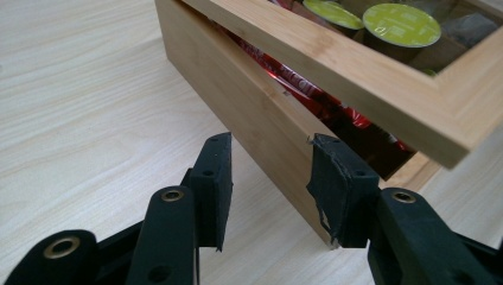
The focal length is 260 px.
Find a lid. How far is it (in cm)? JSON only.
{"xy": [395, 21], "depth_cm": 18.2}
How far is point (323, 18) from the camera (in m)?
0.185
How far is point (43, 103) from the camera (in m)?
0.217
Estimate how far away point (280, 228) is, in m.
0.177
